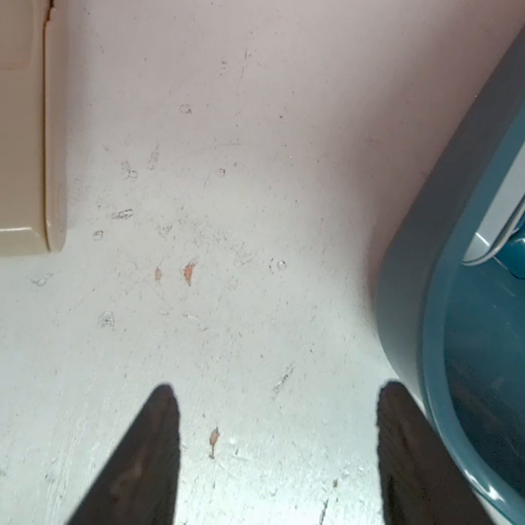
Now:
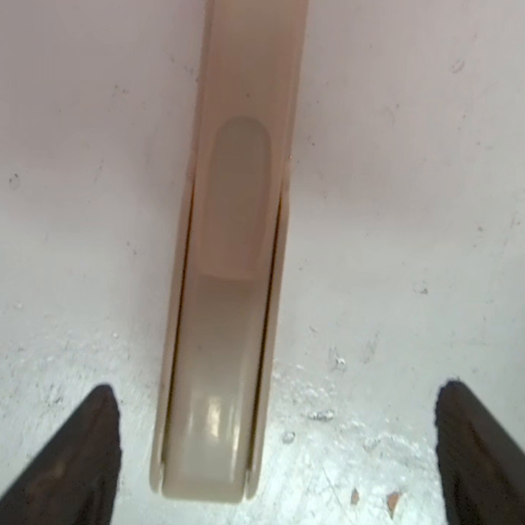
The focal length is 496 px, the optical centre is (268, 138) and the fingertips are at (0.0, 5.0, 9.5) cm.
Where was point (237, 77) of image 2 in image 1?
out of view
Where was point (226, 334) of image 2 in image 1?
[13, 113]
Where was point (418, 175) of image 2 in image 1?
[171, 28]
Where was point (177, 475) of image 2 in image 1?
out of view
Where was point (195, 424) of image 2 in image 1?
out of view
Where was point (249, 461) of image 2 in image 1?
[44, 213]
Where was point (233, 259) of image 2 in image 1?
[11, 55]
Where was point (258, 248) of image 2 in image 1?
[30, 45]
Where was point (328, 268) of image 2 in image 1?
[111, 101]
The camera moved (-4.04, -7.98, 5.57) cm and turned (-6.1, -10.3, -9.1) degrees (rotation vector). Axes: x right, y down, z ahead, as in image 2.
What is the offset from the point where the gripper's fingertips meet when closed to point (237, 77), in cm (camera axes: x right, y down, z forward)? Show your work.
In image 1: out of view, so can't triangulate
Depth ≈ 11.5 cm
Right of the camera = (x - centre x) · depth / focal length = (237 - 268) · 11.5 / 496 = -0.7 cm
Down from the camera = (y - centre y) · depth / focal length = (77 - 138) · 11.5 / 496 = -1.4 cm
Offset = (right, down, depth) - fingertips = (-0.7, -1.4, 11.5) - (0.0, 5.0, 9.5) = (-0.7, -6.4, 2.0) cm
Is that point where the fingertips would close? no
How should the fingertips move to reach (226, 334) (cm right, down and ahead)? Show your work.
In image 1: (13, 113)
Lens distortion: small
Without the rotation = (13, 113) rotated by (6.1, 10.3, 9.1) degrees = (125, 32)
Disparity in y = 32 - 334 = -302 px
Pixels from centre = 32 - 138 = -106 px
Depth = (focal length · move down - pixels from centre · move ahead) / disparity = (496 · (-7.98) - (-106) · 5.57) / (-302) = (-3958.08 - (-590.42)) / (-302) = -3367.66 / (-302) = 11.2 cm
Right of the camera ≈ -0.9 cm
Down from the camera ≈ 4.2 cm
Offset = (right, down, depth) - fingertips = (-0.9, 4.2, 11.2) - (0.0, 5.0, 9.5) = (-0.9, -0.8, 1.7) cm
Is that point where the fingertips would close? no
